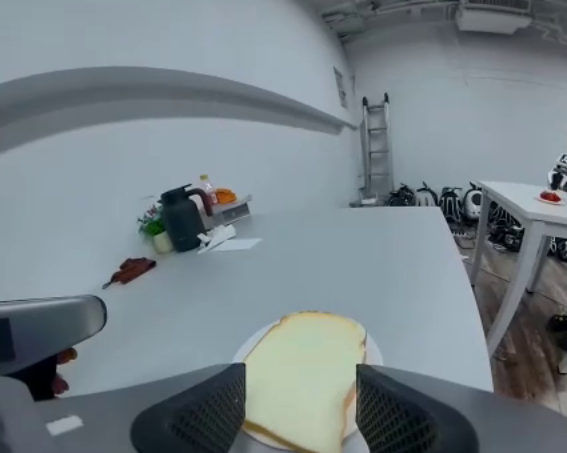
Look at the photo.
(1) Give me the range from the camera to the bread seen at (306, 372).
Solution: Its depth is about 15.4 centimetres.
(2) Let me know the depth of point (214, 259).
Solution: Its depth is about 53.3 centimetres.
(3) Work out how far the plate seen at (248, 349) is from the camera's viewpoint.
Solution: I'd estimate 19.8 centimetres.
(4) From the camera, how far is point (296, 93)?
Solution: 145.7 centimetres.
